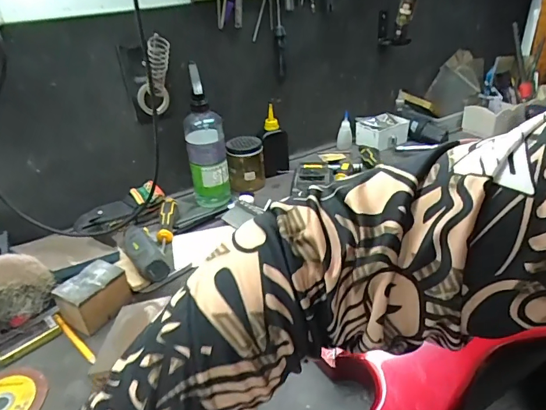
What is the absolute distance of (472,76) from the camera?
1068mm

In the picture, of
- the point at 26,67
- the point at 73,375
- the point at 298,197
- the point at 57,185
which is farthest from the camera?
the point at 57,185

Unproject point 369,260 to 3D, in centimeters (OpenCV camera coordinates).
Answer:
(5.4, 3.1, 22.9)

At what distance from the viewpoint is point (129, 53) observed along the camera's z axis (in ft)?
2.13

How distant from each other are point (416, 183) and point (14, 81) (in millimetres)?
628

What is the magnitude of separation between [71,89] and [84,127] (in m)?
0.06

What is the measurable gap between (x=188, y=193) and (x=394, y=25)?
555 mm

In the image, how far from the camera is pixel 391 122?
927 mm

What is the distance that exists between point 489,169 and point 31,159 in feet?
2.18

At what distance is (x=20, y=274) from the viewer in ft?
1.61

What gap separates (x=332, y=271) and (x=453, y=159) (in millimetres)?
95

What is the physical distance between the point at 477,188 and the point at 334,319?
11.0 centimetres

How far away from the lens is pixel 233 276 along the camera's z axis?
0.25 meters

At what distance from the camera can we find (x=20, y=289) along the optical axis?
483mm

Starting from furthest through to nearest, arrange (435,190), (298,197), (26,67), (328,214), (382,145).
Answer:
(382,145)
(26,67)
(298,197)
(328,214)
(435,190)

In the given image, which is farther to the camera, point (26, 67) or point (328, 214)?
point (26, 67)

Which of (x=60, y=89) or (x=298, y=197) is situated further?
(x=60, y=89)

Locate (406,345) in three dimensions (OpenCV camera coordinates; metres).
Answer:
(0.083, 0.088, 0.256)

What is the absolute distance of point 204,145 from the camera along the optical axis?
69.6 centimetres

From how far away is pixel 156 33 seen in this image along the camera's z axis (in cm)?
59.9

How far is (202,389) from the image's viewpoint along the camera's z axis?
223 mm

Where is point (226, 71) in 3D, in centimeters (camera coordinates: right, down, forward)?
(-9.0, -26.0, 79.8)
